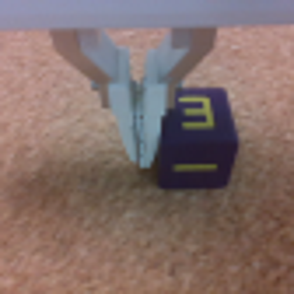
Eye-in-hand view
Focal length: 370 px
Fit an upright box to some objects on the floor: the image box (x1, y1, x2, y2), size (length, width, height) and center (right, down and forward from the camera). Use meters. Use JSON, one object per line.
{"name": "purple cube", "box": [158, 88, 238, 189], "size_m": [0.044, 0.037, 0.029], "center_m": [0.024, -0.004, 0.187]}

